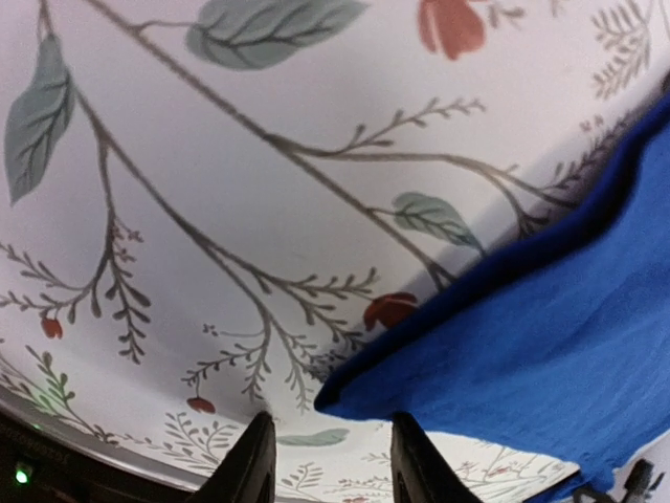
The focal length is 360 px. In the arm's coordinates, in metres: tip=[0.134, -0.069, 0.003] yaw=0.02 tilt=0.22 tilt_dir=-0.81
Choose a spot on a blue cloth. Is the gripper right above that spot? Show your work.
Blue cloth: pixel (540, 355)
Spot straight below the gripper: (331, 417)
Offset right in the picture: about 0.061 m
Offset up in the picture: about 0.018 m
Picture right, in the arm's axes = (cos(yaw), sin(yaw)) = (cos(0.02), sin(0.02)) = (1.000, 0.020)
Picture up, in the arm's axes = (-sin(yaw), cos(yaw)) = (-0.020, 1.000)
Move = offset right * picture right + offset up * picture up = 0.061 * (1.000, 0.020) + 0.018 * (-0.020, 1.000) = (0.061, 0.019) m
Goal = tip + move = (0.134, -0.069) + (0.061, 0.019) = (0.195, -0.050) m
Length of the move = sqrt(0.061^2 + 0.019^2) = 0.064 m
Lined up (within 0.02 m)? 0.064 >= 0.02, so no
